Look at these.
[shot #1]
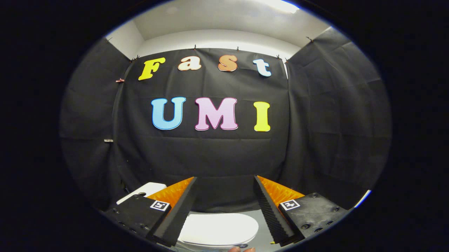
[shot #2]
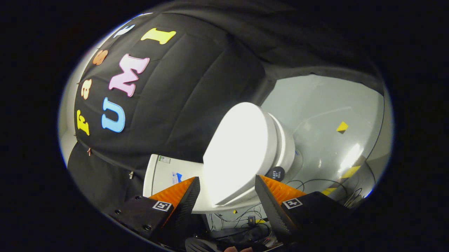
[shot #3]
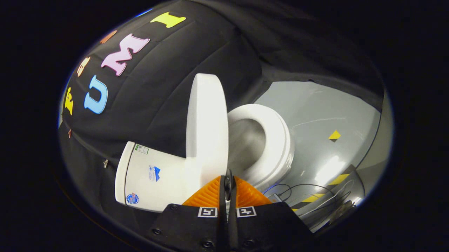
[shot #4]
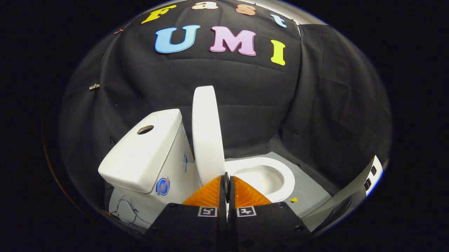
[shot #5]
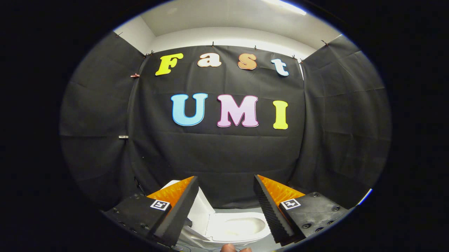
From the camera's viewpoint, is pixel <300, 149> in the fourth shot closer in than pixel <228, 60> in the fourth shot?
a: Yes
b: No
b

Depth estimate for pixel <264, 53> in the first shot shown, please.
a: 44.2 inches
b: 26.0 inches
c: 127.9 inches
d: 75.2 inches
a

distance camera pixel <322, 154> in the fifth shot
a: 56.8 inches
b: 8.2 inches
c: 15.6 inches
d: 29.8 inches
d

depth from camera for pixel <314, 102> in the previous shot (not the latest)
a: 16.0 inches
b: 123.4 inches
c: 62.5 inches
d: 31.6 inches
d

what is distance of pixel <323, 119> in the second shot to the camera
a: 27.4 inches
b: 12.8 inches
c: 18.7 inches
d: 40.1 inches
c

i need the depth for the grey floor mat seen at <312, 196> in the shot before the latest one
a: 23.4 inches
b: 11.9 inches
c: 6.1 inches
a

